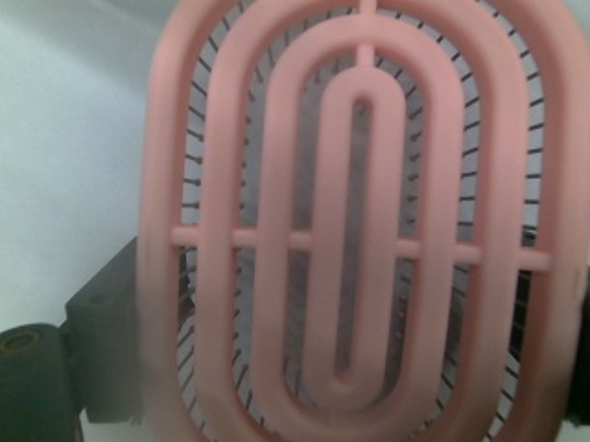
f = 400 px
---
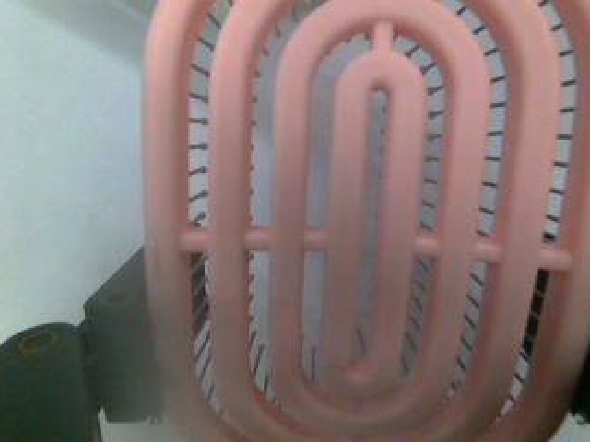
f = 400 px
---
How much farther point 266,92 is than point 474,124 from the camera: 6 cm.
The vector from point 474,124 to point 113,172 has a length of 12 cm.
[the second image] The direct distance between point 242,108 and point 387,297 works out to 4 cm.
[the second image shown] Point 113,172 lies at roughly 14 cm from the camera.
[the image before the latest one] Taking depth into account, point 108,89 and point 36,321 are 7 cm apart.
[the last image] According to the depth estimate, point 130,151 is 14 cm from the camera.
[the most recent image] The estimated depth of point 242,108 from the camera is 6 cm.
